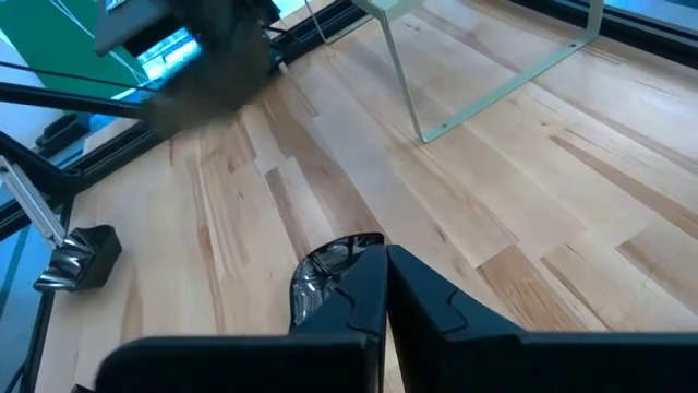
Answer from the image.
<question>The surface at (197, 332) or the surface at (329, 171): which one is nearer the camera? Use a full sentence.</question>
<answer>Out of the surface at (197, 332) and the surface at (329, 171), closest to the camera is the surface at (197, 332).</answer>
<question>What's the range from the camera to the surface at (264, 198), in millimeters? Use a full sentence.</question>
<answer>The distance from the camera to the surface at (264, 198) is 423 millimeters.</answer>
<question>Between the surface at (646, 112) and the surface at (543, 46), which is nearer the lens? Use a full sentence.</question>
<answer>Of the surface at (543, 46) and the surface at (646, 112), the shallower in depth is the surface at (646, 112).</answer>
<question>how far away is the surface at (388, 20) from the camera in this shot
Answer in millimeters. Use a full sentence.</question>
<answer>In this image, the depth of the surface at (388, 20) is roughly 276 millimeters.</answer>
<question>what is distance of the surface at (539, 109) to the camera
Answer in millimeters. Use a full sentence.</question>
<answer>The depth of the surface at (539, 109) is 356 millimeters.</answer>
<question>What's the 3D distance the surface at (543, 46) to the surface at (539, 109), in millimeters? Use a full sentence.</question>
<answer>Between the surface at (543, 46) and the surface at (539, 109), the distance is 106 millimeters.</answer>
